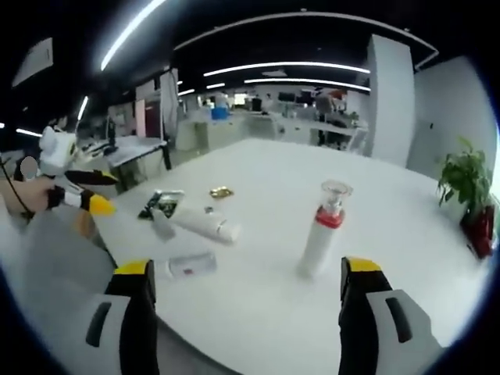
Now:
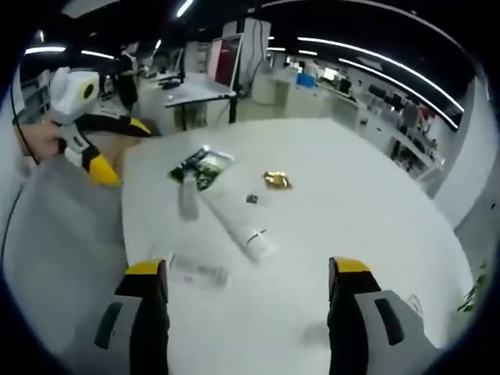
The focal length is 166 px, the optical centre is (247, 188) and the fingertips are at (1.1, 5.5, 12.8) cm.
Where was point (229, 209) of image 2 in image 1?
[195, 220]
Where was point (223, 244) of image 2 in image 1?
[201, 242]
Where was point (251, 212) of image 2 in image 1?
[212, 217]
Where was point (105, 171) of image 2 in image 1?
[103, 204]
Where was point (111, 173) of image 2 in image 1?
[109, 205]
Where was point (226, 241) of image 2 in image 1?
[202, 239]
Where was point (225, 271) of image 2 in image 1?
[212, 254]
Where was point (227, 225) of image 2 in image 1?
[198, 230]
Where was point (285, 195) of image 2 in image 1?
[231, 199]
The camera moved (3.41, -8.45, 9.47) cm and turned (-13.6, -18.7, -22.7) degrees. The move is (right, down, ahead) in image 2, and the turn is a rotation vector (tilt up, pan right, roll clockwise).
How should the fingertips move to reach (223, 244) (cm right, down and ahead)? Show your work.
In image 1: (201, 242)
Lens distortion: small
Corrected for the turn = (201, 242) rotated by (13.6, 18.7, 22.7) degrees = (248, 190)
Parallax in y = 190 - 244 = -54 px
Pixels from centre = 190 - 188 = 2 px
Depth = (focal length * move down - pixels from centre * move ahead) / parallax = (166 * (-8.45) - 2 * 9.47) / (-54) = (-1402.7 - 18.94) / (-54) = -1421.64 / (-54) = 26.3 cm
Right of the camera: about -3.9 cm
Down from the camera: about 9.4 cm
Offset = (right, down, depth) - fingertips = (-3.9, 9.4, 26.3) - (1.1, 5.5, 12.8) = (-5.0, 3.9, 13.5) cm
Between the fingers? no
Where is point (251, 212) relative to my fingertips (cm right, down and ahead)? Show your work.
In image 1: (212, 217)
Lens distortion: small
Corrected for the turn = (212, 217) rotated by (13.6, 18.7, 22.7) degrees = (265, 173)
Parallax in y = 173 - 212 = -39 px
Pixels from centre = 173 - 188 = -15 px
Depth = (focal length * move down - pixels from centre * move ahead) / parallax = (166 * (-8.45) - (-15) * 9.47) / (-39) = (-1402.7 - (-142.05)) / (-39) = -1260.65 / (-39) = 32.3 cm
Right of the camera: about 1.0 cm
Down from the camera: about 4.8 cm
Offset = (right, down, depth) - fingertips = (1.0, 4.8, 32.3) - (1.1, 5.5, 12.8) = (-0.1, -0.7, 19.5) cm
Between the fingers? no
